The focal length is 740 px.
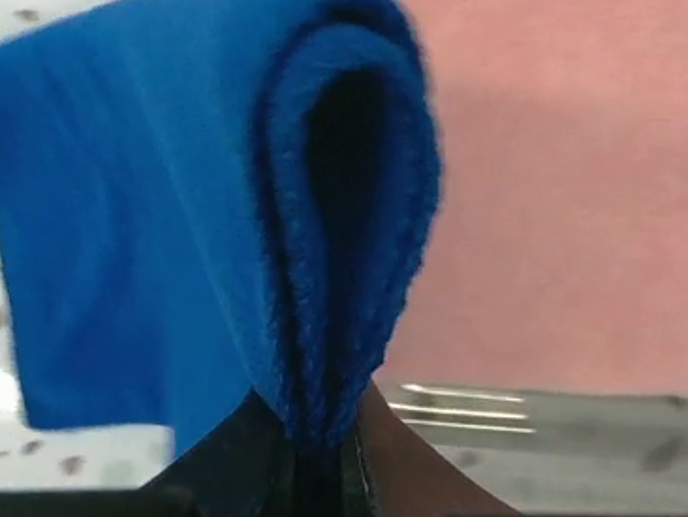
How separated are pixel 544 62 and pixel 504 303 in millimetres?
98

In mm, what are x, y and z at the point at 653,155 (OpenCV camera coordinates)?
(124, -42, 301)

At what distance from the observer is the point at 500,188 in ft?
0.982

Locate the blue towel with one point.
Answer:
(181, 190)

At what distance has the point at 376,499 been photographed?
75 mm

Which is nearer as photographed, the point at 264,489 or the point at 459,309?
the point at 264,489

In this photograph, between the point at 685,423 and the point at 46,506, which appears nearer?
the point at 46,506

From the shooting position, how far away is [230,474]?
0.082 m

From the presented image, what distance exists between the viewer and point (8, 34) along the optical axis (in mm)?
317

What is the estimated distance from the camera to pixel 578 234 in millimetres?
305

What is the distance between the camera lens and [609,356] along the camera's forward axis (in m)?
0.318

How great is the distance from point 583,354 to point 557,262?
44 millimetres

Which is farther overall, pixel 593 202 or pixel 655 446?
pixel 655 446

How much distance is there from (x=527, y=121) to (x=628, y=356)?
11.1 centimetres

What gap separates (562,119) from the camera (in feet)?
0.967

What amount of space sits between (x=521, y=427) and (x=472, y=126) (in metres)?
0.146

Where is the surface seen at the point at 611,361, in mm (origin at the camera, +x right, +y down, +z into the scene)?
(115, 45, 319)

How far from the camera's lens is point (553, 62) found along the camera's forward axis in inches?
11.44
